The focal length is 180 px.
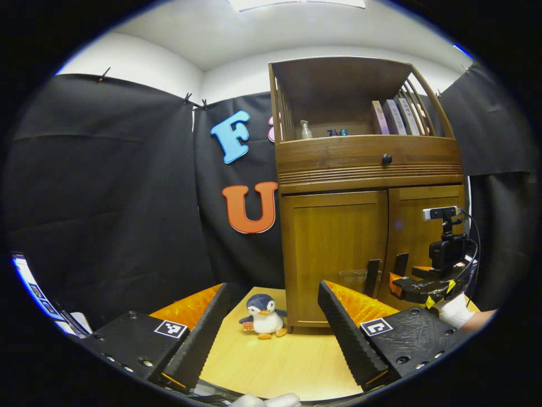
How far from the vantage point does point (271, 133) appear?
0.896 m

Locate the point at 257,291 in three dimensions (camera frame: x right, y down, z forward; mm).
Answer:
(-76, 529, 848)

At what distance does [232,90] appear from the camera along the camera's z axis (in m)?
1.012

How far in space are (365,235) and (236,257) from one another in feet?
2.499

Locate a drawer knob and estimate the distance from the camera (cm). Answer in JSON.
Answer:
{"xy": [386, 159], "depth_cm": 34.5}

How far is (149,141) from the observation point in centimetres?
67.8

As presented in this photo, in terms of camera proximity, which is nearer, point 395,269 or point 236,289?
point 395,269

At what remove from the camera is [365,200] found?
37.4 centimetres

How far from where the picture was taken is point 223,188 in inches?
38.22

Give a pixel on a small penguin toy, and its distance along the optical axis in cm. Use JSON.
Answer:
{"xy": [262, 316], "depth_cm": 47.9}

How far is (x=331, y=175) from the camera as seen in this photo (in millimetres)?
394

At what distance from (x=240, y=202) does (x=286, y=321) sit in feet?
2.228

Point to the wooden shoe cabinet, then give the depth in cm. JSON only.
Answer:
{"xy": [363, 169], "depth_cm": 37.1}

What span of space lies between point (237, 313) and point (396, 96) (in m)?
1.306

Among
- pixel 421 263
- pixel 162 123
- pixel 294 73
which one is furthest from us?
pixel 162 123

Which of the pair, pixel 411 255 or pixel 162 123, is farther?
pixel 162 123

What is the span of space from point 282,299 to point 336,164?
720mm

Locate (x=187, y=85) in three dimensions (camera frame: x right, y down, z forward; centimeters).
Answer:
(-70.1, -111.1, 107.3)

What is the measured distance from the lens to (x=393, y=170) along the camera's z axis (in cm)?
34.8

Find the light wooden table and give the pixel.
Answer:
(279,362)

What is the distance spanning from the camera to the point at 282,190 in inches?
16.75
